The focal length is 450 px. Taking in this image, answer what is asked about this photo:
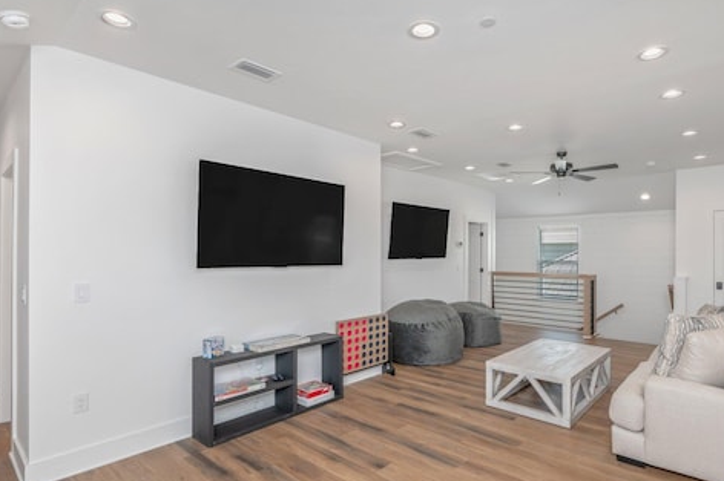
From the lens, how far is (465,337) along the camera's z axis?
6716 millimetres

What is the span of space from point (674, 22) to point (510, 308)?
7.60 m

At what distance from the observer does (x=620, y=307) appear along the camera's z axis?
335 inches

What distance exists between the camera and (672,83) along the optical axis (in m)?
3.12

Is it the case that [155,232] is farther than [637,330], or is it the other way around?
[637,330]

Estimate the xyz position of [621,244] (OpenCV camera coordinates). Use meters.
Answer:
(5.20, 0.07, 8.54)

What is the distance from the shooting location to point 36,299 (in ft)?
9.70

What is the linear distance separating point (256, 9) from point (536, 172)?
5.01 m

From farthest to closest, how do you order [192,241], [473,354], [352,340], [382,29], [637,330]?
[637,330]
[473,354]
[352,340]
[192,241]
[382,29]

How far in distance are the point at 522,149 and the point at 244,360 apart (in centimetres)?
389

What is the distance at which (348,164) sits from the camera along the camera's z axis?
490 cm

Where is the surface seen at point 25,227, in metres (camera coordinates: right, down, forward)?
(-2.12, -0.09, 3.03)

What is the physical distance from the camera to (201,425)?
11.4 feet

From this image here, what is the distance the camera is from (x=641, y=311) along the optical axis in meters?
8.25

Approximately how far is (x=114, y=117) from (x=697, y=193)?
7142 mm

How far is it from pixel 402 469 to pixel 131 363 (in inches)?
79.7

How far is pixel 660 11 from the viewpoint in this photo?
2.18 meters

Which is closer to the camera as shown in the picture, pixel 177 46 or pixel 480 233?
pixel 177 46

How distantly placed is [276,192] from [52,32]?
184 centimetres

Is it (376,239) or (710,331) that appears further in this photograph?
(376,239)

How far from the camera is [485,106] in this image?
378 cm

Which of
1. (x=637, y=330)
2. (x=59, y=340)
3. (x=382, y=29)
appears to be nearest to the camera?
(x=382, y=29)

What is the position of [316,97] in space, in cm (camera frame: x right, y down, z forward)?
(-36, -119, 372)
